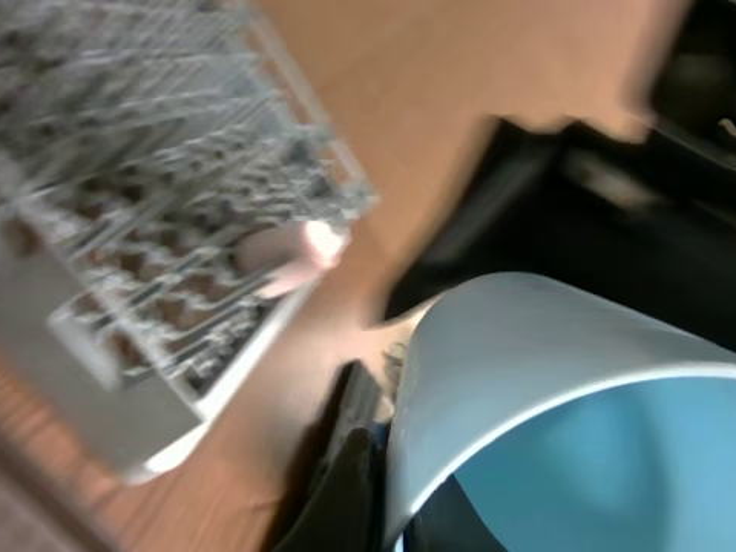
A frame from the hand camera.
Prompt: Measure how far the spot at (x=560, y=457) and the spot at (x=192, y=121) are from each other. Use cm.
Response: About 57.0 cm.

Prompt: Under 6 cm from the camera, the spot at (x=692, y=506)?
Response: No.

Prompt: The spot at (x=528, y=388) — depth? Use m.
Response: About 0.065 m.

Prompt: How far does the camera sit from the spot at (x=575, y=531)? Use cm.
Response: About 10.9 cm.

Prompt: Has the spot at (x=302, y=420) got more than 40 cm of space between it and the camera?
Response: Yes.

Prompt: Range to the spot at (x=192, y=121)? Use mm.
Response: About 582 mm.

